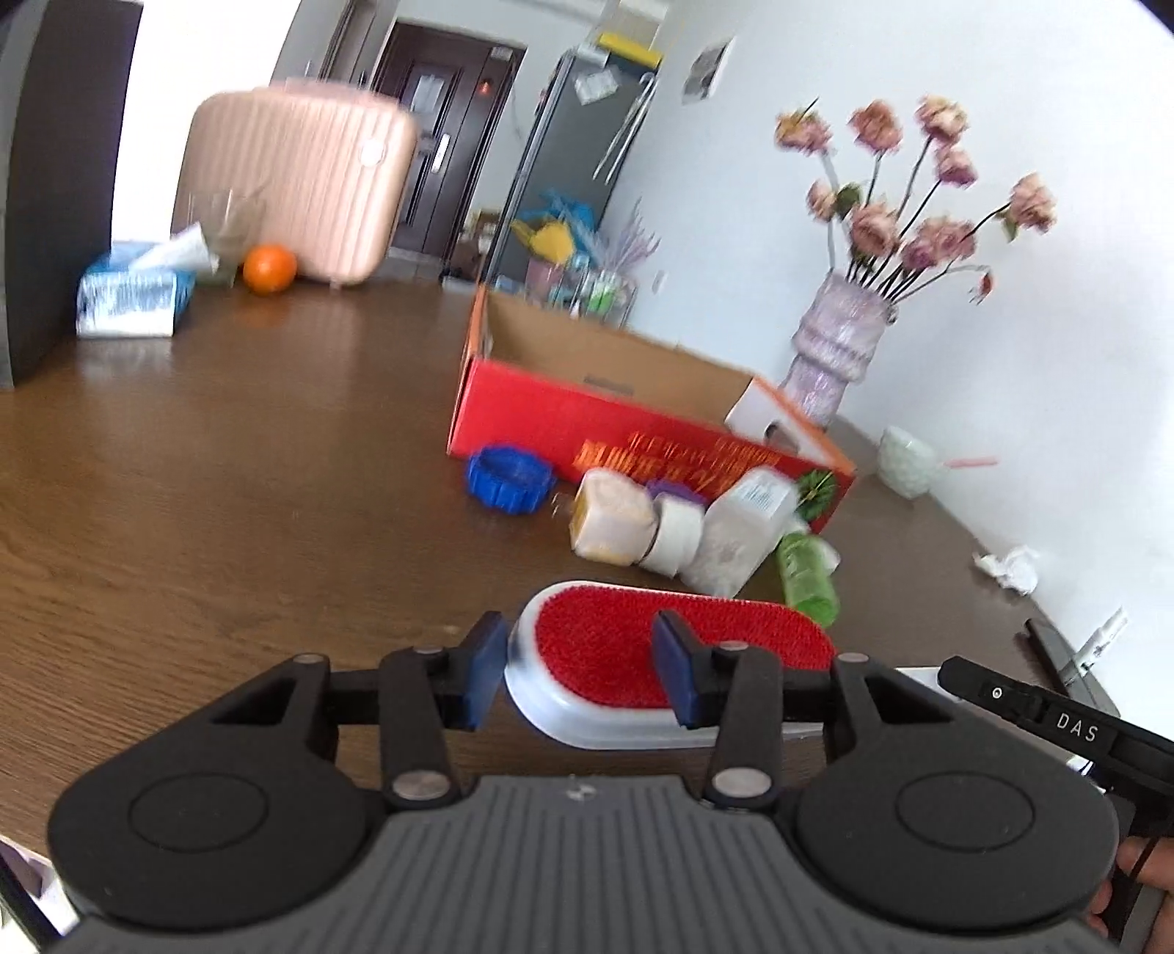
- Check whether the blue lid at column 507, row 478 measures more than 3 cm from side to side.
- yes
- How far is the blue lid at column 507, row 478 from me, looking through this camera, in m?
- 0.336 m
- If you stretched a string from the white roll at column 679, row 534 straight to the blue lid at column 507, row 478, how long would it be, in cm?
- 11.0 cm
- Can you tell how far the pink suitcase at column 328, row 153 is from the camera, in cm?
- 49.9 cm
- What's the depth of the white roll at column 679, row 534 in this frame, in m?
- 0.310 m
